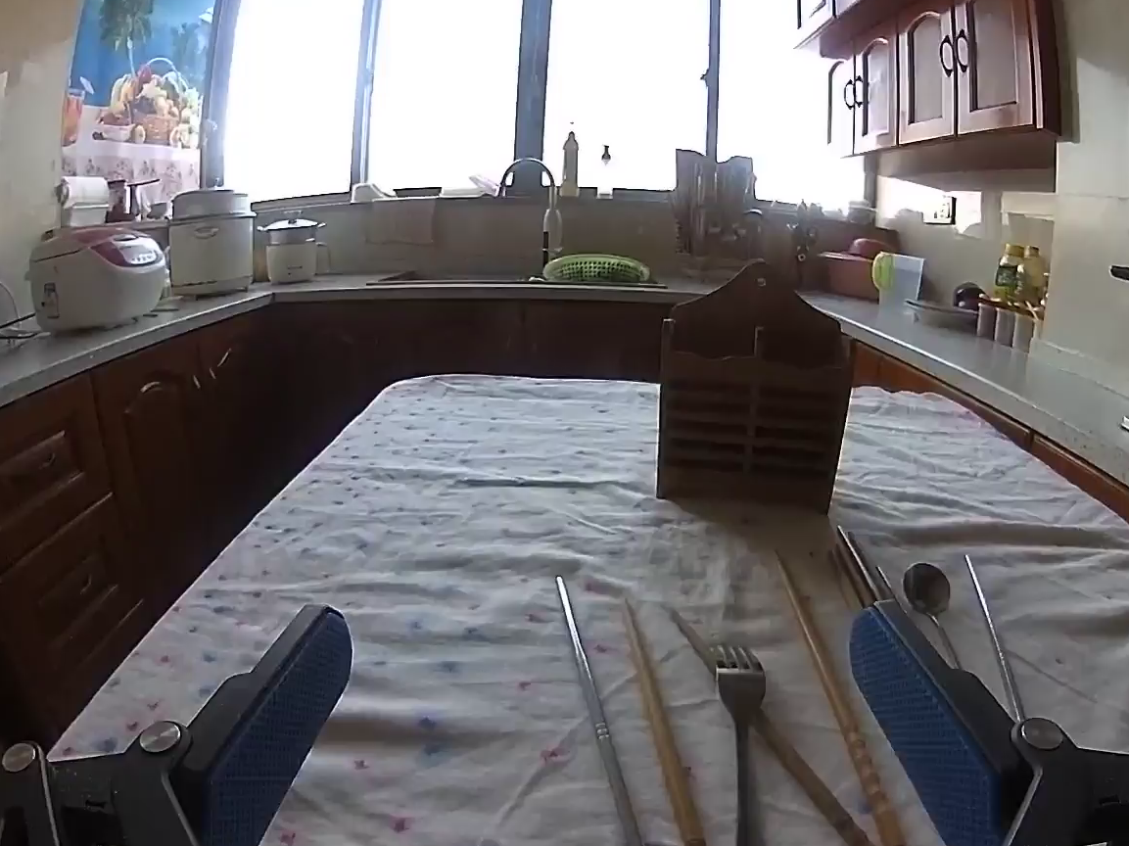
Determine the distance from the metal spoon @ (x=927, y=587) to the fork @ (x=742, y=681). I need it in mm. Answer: 152
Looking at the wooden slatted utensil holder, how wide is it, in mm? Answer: 144
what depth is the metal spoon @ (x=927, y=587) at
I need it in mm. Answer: 330
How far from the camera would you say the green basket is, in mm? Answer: 1555
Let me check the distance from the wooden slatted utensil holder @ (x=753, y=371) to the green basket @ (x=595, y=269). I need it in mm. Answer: 1193
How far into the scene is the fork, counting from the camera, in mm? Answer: 265
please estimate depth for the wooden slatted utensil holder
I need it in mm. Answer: 434
